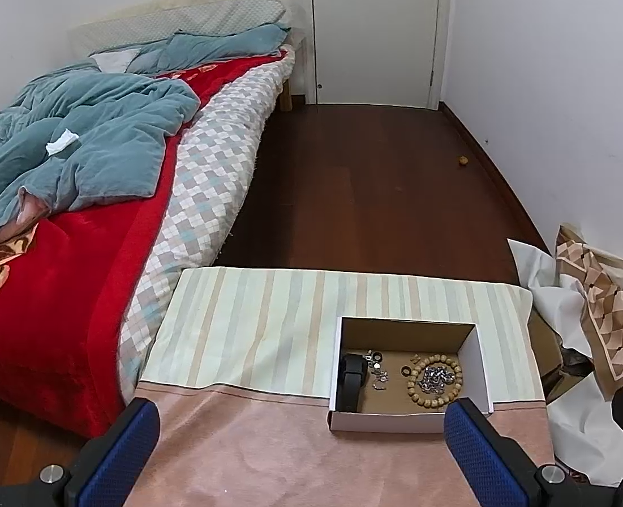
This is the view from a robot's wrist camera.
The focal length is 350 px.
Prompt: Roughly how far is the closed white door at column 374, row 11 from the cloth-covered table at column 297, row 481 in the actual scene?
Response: 236.2cm

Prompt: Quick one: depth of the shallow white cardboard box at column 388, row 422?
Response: 33.7cm

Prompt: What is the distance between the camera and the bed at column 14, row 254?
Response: 56.3cm

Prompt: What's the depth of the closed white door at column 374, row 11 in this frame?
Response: 179.1cm

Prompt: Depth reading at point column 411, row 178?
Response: 158.7cm

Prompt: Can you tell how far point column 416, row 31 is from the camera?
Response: 186.6cm

